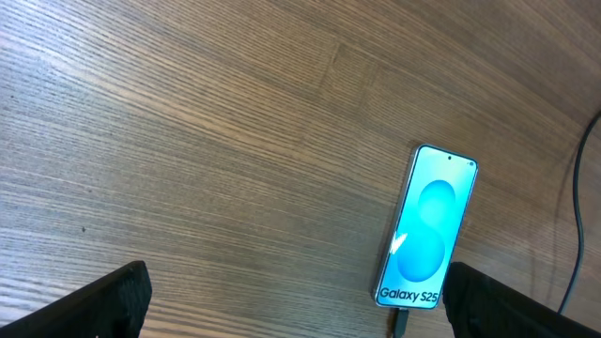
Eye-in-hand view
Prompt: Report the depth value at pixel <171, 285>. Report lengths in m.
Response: Around 0.215 metres

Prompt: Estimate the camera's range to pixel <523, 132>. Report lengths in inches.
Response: Around 11.9 inches

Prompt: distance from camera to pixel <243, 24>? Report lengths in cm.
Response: Around 20.7 centimetres

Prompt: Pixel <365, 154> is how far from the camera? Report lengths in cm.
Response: Around 24.9 centimetres

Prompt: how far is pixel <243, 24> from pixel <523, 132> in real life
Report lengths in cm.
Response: Around 28.6 centimetres

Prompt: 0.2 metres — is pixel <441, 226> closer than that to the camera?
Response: No

